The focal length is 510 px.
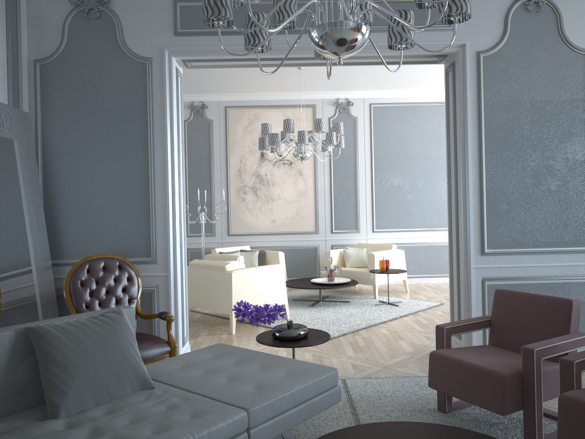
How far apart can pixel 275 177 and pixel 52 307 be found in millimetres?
4215

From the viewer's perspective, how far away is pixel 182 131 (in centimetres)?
379

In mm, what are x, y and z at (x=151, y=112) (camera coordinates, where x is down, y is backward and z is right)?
(-686, -3533, -986)

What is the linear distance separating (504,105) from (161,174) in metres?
2.46

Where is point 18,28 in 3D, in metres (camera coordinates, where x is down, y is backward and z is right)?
(-1.22, -3.40, -1.84)

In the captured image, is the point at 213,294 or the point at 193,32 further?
the point at 213,294

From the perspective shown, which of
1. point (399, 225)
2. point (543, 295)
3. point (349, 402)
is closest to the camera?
point (543, 295)

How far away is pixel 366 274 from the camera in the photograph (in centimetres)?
610

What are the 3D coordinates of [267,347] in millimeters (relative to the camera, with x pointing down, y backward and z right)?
(1093, -4054, -199)

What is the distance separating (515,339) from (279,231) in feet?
15.6

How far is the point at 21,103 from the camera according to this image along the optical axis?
3.41 m

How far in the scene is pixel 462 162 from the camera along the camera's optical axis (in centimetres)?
359

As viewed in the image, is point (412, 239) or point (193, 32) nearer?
point (193, 32)

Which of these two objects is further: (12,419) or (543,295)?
(543,295)

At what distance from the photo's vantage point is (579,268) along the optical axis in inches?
142

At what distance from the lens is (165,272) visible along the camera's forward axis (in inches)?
140

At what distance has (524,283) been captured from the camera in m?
3.59

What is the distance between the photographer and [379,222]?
23.7 feet

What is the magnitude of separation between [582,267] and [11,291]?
3.75m

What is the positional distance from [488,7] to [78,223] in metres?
3.26

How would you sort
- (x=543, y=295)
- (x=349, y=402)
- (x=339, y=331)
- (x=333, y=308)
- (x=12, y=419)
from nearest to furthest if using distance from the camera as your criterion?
(x=12, y=419) → (x=543, y=295) → (x=349, y=402) → (x=339, y=331) → (x=333, y=308)

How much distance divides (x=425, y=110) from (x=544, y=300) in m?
5.07

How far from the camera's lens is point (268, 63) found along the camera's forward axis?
3.76 metres
